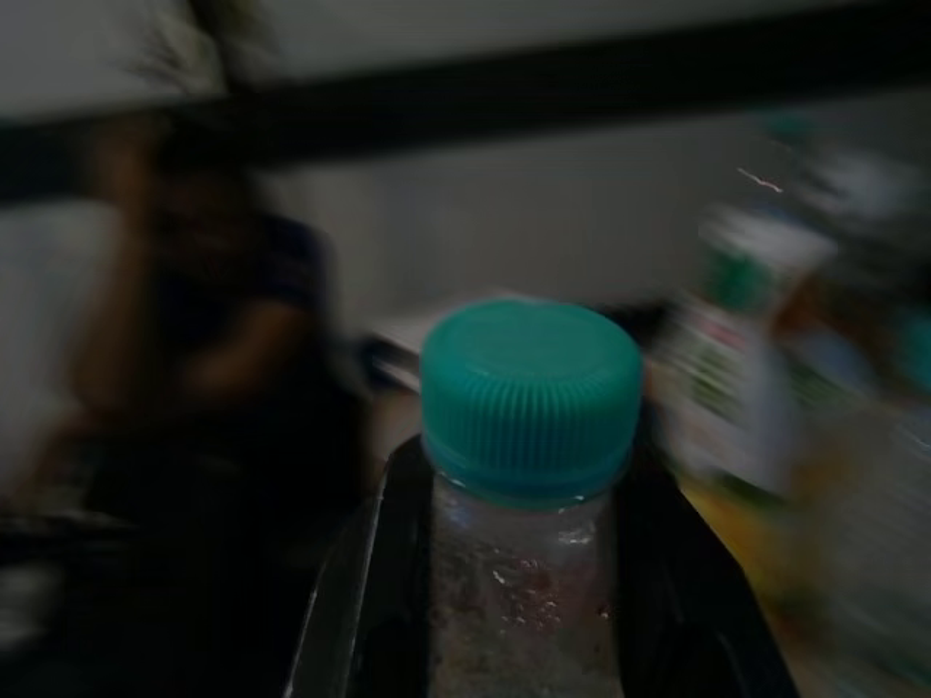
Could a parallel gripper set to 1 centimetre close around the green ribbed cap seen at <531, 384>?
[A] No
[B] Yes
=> [A] No
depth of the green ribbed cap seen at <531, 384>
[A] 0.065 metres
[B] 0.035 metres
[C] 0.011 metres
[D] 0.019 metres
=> [A] 0.065 metres
